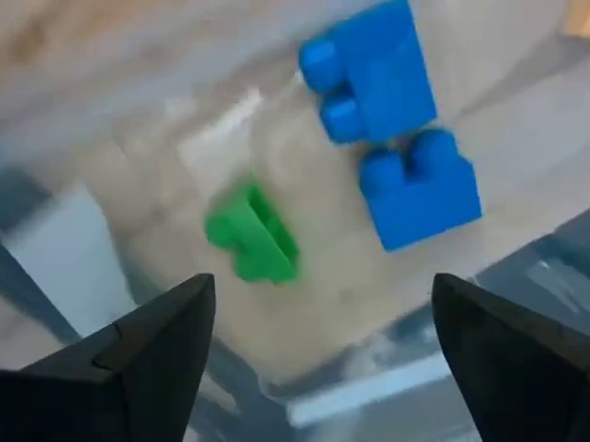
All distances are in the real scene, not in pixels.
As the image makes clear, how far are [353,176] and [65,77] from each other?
0.594 feet

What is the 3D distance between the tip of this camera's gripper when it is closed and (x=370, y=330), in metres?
0.24

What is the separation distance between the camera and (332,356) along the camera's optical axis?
1.130ft

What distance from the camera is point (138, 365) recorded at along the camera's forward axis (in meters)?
0.06

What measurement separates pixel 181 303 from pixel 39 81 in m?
0.21

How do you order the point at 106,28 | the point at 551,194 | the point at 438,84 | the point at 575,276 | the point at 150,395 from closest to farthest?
the point at 150,395
the point at 106,28
the point at 438,84
the point at 551,194
the point at 575,276

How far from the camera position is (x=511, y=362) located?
7.4 centimetres

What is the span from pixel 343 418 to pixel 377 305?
0.419 ft

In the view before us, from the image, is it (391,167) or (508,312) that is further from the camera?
(391,167)

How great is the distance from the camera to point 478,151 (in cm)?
26.4

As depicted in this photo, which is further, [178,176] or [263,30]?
[178,176]

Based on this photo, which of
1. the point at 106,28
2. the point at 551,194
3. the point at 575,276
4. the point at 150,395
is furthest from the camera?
the point at 575,276

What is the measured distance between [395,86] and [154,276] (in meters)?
0.21

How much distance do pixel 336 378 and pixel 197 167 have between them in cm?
22.2

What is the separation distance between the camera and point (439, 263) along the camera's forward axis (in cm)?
30.6

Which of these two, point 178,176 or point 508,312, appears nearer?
point 508,312

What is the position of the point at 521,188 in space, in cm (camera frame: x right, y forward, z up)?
(16.0, 28.0, 2.3)

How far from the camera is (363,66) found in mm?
200

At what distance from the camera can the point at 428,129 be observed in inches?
9.68

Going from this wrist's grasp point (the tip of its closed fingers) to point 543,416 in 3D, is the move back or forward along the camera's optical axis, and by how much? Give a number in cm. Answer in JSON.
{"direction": "back", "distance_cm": 4.3}

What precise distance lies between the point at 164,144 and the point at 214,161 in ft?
0.11

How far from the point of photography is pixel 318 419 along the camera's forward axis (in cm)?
36.7

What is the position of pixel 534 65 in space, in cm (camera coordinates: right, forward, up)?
(14.4, 24.0, 9.4)

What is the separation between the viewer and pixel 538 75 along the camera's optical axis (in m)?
0.24

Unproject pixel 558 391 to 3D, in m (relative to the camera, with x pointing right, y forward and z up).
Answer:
(0.042, 0.063, -0.027)

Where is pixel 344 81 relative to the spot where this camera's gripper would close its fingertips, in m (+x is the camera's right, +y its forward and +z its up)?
(0.017, 0.099, 0.093)

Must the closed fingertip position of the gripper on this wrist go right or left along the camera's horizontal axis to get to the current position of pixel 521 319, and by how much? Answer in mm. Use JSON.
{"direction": "right", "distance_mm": 35}
